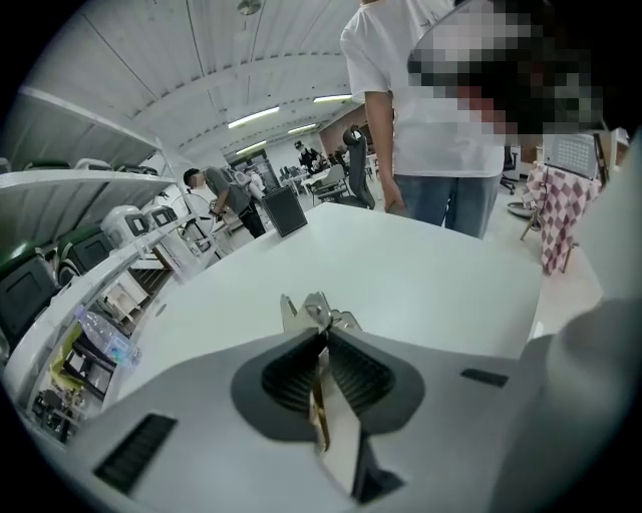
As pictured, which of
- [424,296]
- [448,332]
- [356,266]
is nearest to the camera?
[448,332]

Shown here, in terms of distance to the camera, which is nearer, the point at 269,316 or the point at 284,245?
the point at 269,316

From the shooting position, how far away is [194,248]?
1.148 m

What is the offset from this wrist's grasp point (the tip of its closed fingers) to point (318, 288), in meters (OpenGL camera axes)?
(-0.011, 0.008, -0.104)

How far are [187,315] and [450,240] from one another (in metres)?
0.536

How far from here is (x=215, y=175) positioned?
1.328 metres

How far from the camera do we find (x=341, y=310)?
0.172 metres

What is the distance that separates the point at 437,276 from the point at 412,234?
0.098 meters

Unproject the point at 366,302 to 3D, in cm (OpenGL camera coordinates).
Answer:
(5.4, -5.3, -16.8)

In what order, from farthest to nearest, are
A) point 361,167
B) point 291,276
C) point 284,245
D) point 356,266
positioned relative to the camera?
point 361,167
point 284,245
point 291,276
point 356,266

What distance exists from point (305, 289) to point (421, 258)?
0.173 m

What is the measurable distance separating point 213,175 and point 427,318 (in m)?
1.969

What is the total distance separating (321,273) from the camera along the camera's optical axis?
0.780ft

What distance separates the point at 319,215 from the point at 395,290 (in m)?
0.347

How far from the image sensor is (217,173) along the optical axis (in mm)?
1335

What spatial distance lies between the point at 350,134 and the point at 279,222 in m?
1.185

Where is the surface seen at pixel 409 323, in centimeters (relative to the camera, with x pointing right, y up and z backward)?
(8.7, -6.6, -12.9)

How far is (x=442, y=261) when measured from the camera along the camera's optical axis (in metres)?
0.168

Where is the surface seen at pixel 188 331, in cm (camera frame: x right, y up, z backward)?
(-26.0, -14.8, -22.3)

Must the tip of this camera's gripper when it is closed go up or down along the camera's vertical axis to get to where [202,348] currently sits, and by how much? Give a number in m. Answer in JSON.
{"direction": "down", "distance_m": 0.092}

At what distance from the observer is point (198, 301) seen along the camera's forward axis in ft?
0.994

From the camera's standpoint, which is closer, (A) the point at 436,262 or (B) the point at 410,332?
(B) the point at 410,332

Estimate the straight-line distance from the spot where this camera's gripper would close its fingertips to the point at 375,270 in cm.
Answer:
12.1

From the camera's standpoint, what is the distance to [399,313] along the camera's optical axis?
142 mm

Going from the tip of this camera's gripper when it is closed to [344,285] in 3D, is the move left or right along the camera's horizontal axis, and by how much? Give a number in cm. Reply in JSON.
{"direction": "right", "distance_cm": 2.5}

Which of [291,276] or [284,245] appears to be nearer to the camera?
[291,276]

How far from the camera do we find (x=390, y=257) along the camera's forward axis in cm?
21.3
